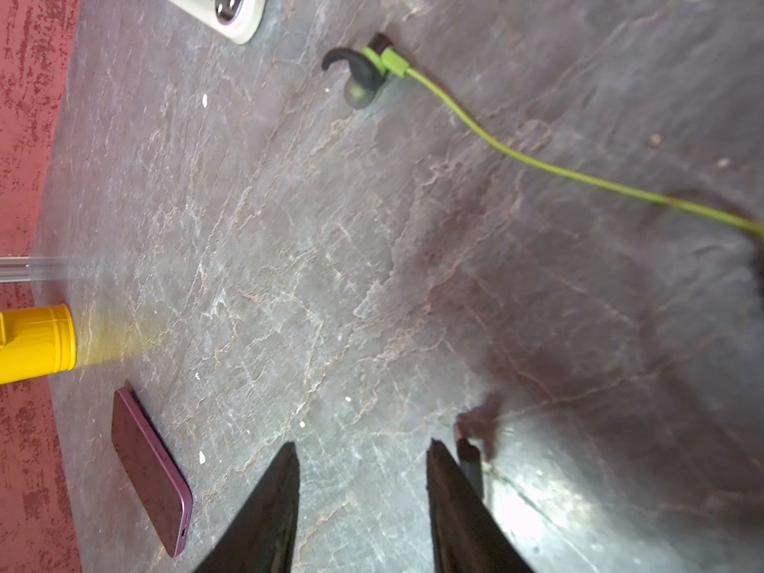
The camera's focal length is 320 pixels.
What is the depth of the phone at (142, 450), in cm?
30.0
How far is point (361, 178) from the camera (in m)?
0.140
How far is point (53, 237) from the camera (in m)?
0.499
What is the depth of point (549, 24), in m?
0.095
